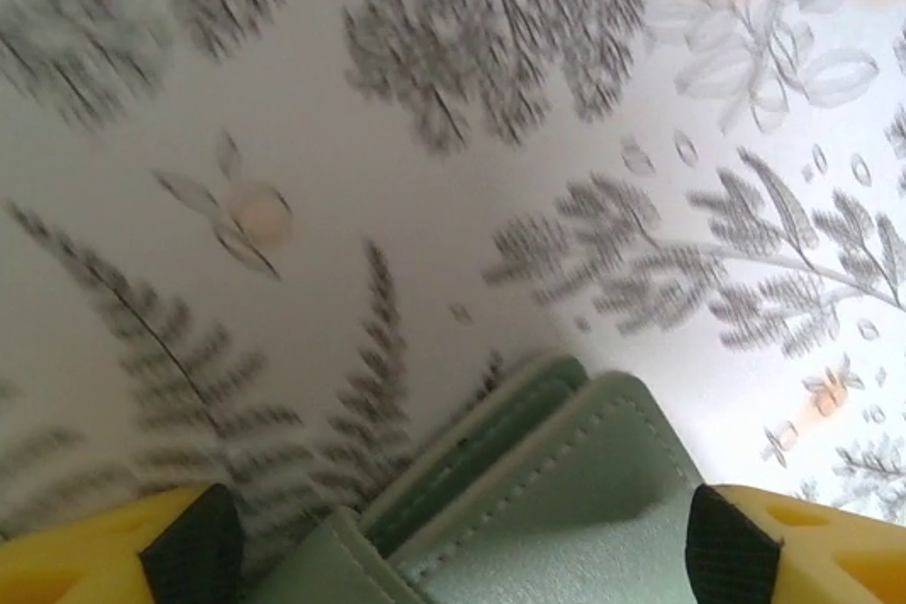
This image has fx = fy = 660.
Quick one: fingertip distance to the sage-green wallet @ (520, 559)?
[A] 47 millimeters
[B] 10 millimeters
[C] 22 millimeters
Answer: B
